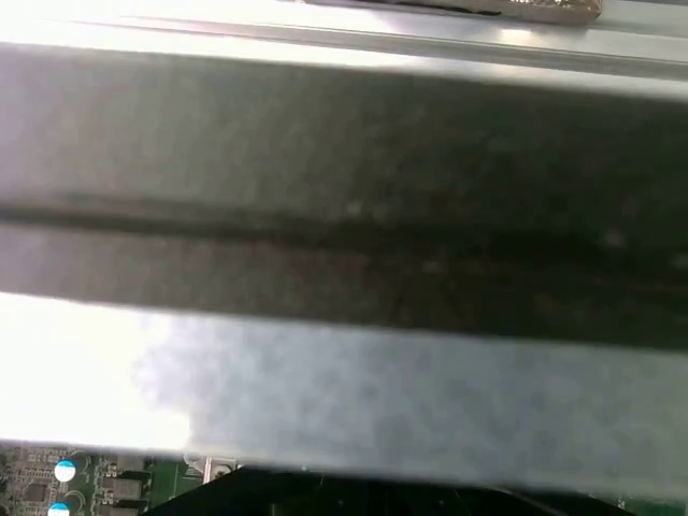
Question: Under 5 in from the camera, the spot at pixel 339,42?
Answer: no

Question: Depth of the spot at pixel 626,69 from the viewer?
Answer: 20.3 cm or so.

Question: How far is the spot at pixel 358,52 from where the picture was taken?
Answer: About 20.4 cm from the camera.

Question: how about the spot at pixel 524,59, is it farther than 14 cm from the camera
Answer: yes

